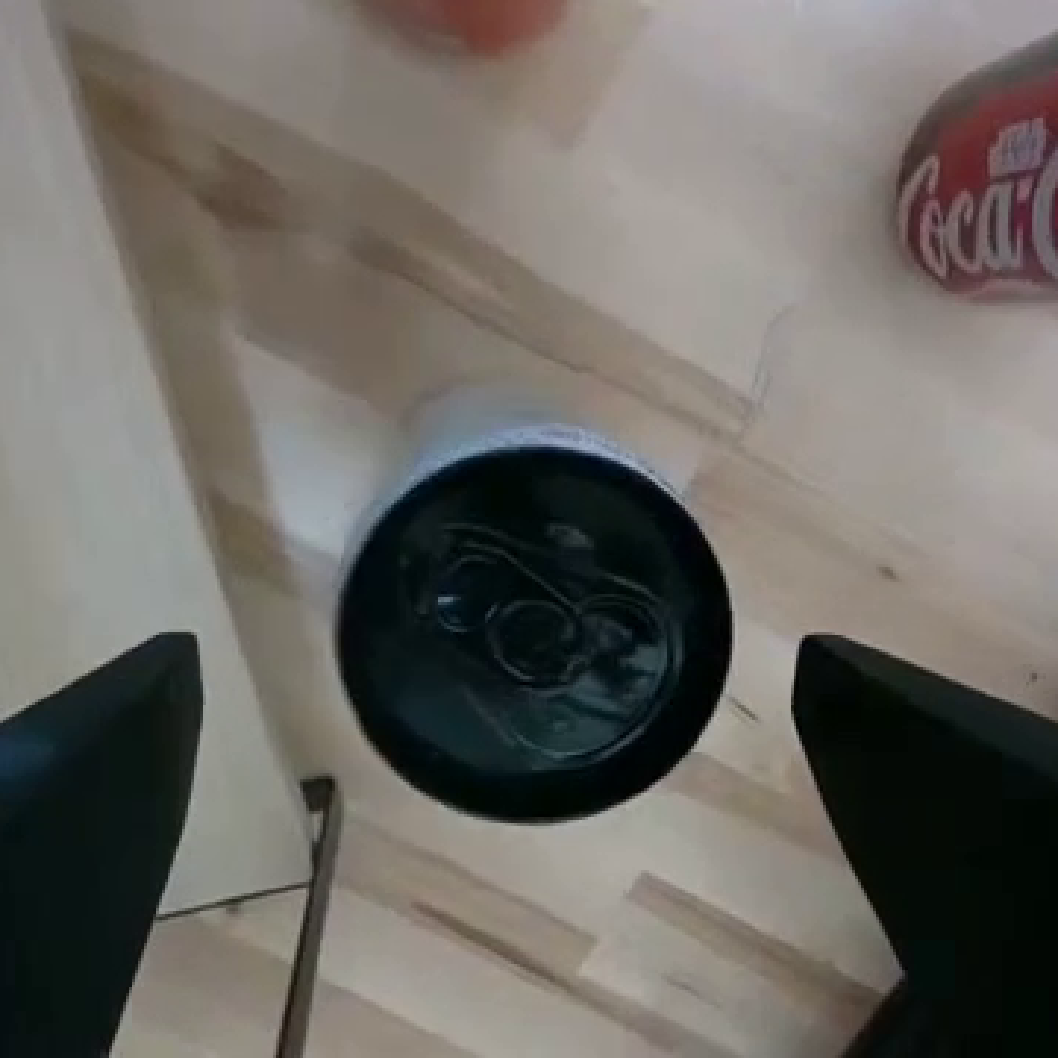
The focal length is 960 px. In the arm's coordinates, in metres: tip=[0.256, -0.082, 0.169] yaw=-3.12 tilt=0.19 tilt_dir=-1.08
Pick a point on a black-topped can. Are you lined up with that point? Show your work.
Black-topped can: pixel (533, 627)
Spot straight below the gripper: (524, 623)
Gap right in the image ≈ 0.001 m
Gap up in the image ≈ -0.001 m
Image right, in the arm's axes = (cos(yaw), sin(yaw)) = (cos(-3.12), sin(-3.12)) = (-1.000, -0.022)
Image up, in the arm's axes = (-sin(yaw), cos(yaw)) = (0.022, -1.000)
Move = gap right × image right + gap up × image up = 0.001 × (-1.000, -0.022) + (-0.001) × (0.022, -1.000) = (-0.001, 0.001) m
Goal = tip + move = (0.256, -0.082) + (-0.001, 0.001) = (0.255, -0.081) m
Length of the move = √((-0.001)² + 0.001²) = 0.001 m
Lined up (within 0.02 m)? 0.001 < 0.02, so yes
